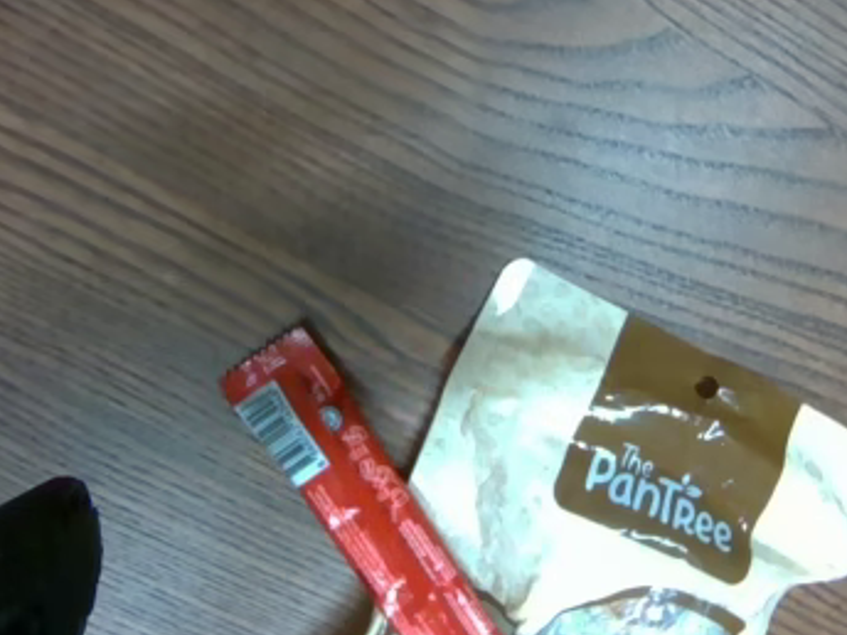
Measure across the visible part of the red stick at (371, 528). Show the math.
True size ≈ 2.8 cm
Opposite edges: (341, 550), (411, 500)
Size in pixels = √((411 - 341)² + (550 - 500)²) = 86 px
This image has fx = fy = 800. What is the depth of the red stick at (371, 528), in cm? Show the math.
Distance from the camera = focal length · true size / size in pixels = 800 · 2.8 / 86 = 26.0 cm
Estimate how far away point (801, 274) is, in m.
0.274
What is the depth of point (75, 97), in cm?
24.1
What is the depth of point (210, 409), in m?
0.258
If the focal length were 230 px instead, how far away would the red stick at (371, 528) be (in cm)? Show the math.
Distance from the camera = focal length · true size / size in pixels = 230 · 2.8 / 86 = 7.5 cm
